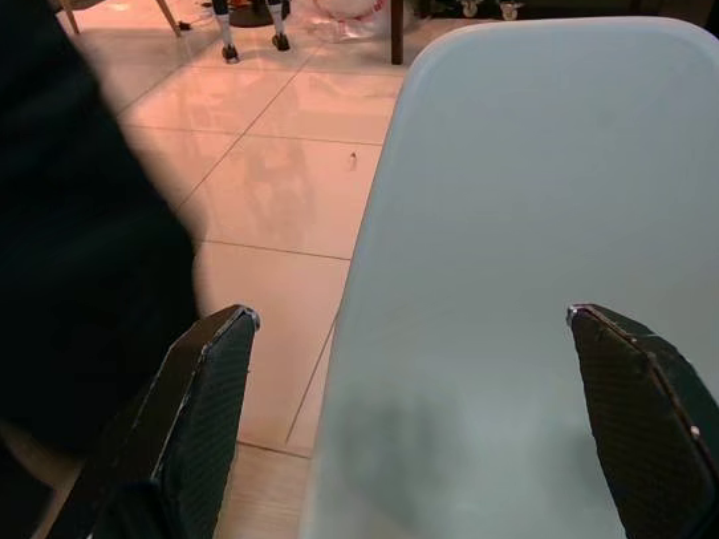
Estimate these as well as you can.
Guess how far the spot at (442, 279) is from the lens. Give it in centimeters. 44.2cm.
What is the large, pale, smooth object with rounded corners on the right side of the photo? It appears to be a white tabletop.
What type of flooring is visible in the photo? The floor is covered with glossy, light-coloured tiles that have a pinkish tint.
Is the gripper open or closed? The gripper is open, as its two fingers are spread apart.
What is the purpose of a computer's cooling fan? A cooling fan moves air through the computer to carry heat away from its components and prevent overheating.
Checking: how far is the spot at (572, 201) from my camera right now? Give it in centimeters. 40.8cm.
